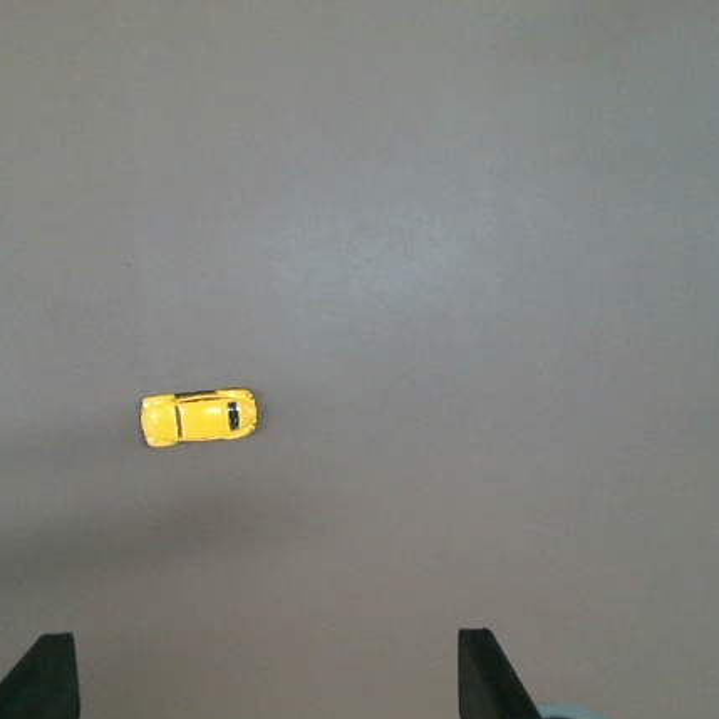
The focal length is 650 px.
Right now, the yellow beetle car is 41.8 centimeters from the gripper tips.
